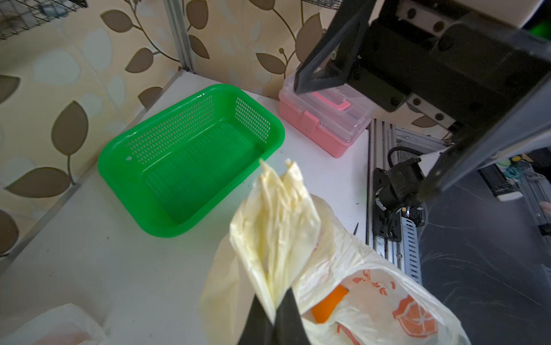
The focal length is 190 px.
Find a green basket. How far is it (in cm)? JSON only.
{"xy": [173, 166], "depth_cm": 51.1}
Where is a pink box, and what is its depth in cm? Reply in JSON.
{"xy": [330, 114], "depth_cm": 52.5}
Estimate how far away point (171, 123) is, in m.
0.492
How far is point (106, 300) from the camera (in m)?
0.363
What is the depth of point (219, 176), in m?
0.513
